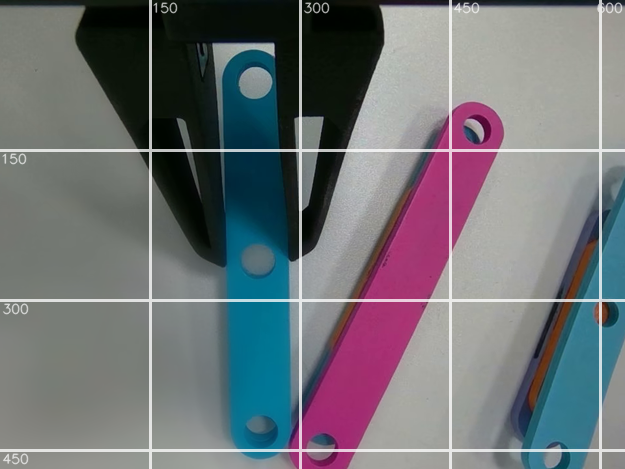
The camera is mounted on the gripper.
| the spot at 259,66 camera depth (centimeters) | 12 |
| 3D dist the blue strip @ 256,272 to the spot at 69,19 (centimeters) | 10 |
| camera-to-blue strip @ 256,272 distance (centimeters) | 13 |
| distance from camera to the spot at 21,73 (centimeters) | 12 |
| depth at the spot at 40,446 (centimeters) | 12 |
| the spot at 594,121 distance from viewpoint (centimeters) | 16 |
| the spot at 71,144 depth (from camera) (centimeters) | 13 |
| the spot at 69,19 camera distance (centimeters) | 13 |
